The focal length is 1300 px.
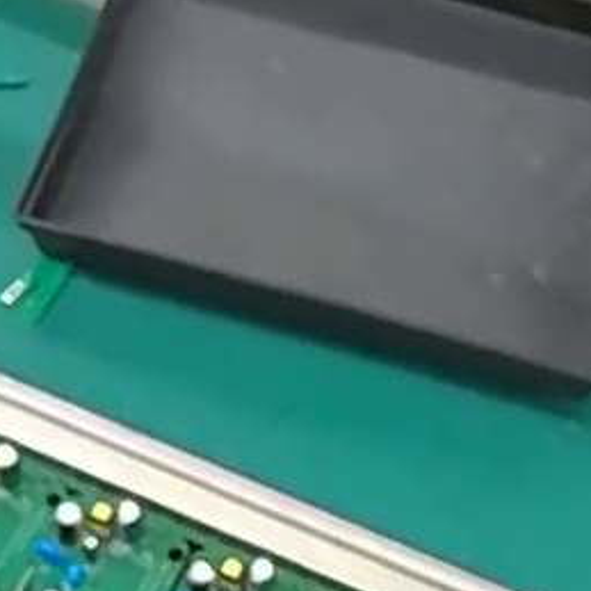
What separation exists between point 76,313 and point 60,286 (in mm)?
13

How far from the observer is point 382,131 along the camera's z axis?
0.547 meters

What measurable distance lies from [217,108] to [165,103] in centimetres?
2.2

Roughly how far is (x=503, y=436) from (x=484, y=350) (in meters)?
0.034

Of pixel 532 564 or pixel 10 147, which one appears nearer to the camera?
pixel 532 564

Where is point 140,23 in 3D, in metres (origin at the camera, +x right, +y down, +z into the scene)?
(-0.064, -0.112, 0.538)

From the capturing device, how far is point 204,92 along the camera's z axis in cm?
53.8

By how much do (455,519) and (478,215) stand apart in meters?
0.122

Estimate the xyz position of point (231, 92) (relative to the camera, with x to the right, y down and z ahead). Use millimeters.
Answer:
(-27, -85, 541)

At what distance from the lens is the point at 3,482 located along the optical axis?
464mm

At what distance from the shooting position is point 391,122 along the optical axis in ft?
1.800

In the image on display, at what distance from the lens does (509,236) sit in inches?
20.69

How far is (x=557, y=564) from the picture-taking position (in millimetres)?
490

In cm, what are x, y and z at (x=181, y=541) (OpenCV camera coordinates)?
(-4.0, 8.6, 46.3)

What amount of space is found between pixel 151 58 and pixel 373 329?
14.5cm

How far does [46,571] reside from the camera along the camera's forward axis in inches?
17.43

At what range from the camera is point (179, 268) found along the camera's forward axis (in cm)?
50.3

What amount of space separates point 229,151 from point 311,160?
0.113 feet

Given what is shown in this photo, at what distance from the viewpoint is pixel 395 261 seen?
52.3 centimetres
